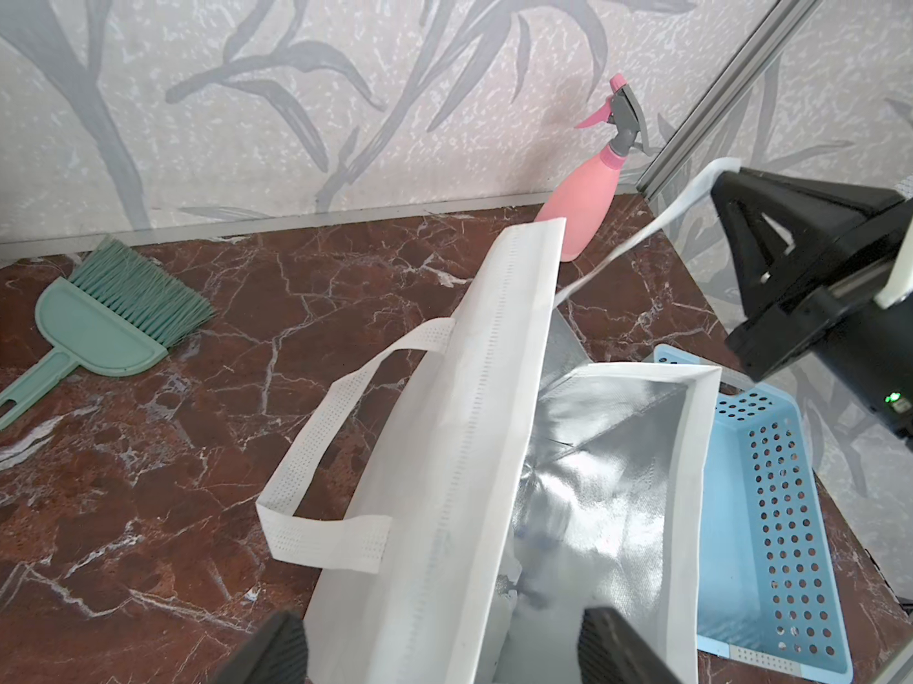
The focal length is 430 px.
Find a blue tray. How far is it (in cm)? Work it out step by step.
Pixel: (769, 609)
Edge pixels: (774, 669), (783, 392)
Apparent span = √((783 - 774)² + (669 - 392)²) = 277 px
Real span ≈ 30.7 cm
Depth = focal length × real span / apparent span = 430 × 30.7 / 277 = 47.7 cm
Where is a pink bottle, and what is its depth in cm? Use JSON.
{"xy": [580, 200], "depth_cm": 57.2}
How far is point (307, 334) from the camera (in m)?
0.481
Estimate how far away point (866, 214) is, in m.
0.202
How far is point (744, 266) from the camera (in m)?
0.251
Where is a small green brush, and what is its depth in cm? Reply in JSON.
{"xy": [119, 313], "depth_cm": 42.1}
